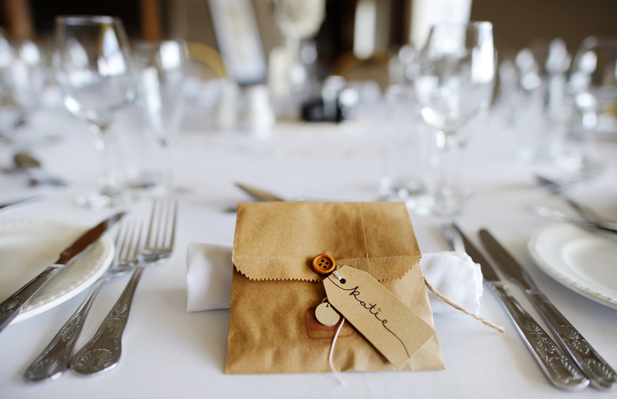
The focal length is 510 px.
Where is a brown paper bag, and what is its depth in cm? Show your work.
Position in the image: (300, 289)
Edges: (230, 317), (417, 248)
Size in pixels = sqrt((417 - 230)^2 + (317 - 248)^2) = 199 px
True size: about 14.4 cm
Distance from the camera = focal length * true size / size in pixels = 510 * 14.4 / 199 = 36.9 cm
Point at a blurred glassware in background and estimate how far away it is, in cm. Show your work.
Position in the image: (452, 105)
Edges: (436, 214), (463, 24)
Size in pixels = sqrt((463 - 436)^2 + (214 - 24)^2) = 192 px
True size: about 21.6 cm
Distance from the camera = focal length * true size / size in pixels = 510 * 21.6 / 192 = 57.4 cm
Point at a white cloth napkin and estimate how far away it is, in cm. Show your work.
Position in the image: (431, 264)
Edges: (187, 275), (481, 283)
Size in pixels = sqrt((481 - 187)^2 + (283 - 275)^2) = 294 px
True size: about 22.1 cm
Distance from the camera = focal length * true size / size in pixels = 510 * 22.1 / 294 = 38.3 cm
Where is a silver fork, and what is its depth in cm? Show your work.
Position in the image: (119, 313)
Edges: (88, 373), (176, 202)
Size in pixels = sqrt((176 - 88)^2 + (373 - 202)^2) = 192 px
True size: about 14.3 cm
Distance from the camera = focal length * true size / size in pixels = 510 * 14.3 / 192 = 38.0 cm
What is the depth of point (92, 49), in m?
0.625
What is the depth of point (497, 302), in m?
0.408
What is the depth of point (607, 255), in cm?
45.5
